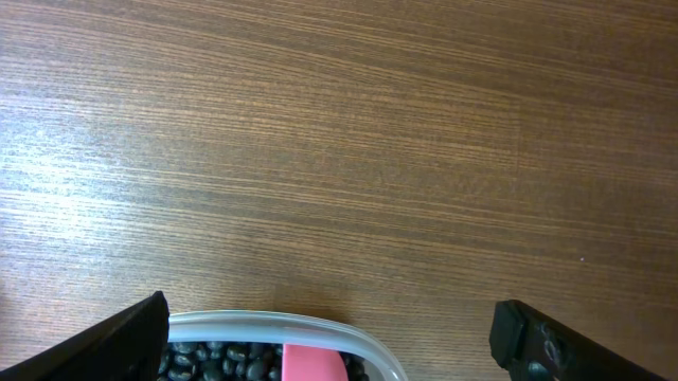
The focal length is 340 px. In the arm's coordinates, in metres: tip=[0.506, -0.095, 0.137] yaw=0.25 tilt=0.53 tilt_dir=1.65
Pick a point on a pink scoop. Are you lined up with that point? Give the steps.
Pink scoop: at (311, 364)
Going straight down, the gripper lands at: (315, 258)
Error right in the image ≈ -0.005 m
Error up in the image ≈ -0.046 m
Image right, in the arm's axes = (cos(yaw), sin(yaw)) = (cos(0.25), sin(0.25)) = (0.969, 0.247)
Image up, in the arm's axes = (-sin(yaw), cos(yaw)) = (-0.247, 0.969)
Move = error right · image right + error up · image up = -0.005 · (0.969, 0.247) + (-0.046) · (-0.247, 0.969) = (0.007, -0.046) m
Target = tip + move = (0.506, -0.095) + (0.007, -0.046) = (0.513, -0.141) m
Length of the move = √(0.007² + (-0.046)²) = 0.047 m
Lined up (within 0.02 m)? 0.047 ≥ 0.02, so no
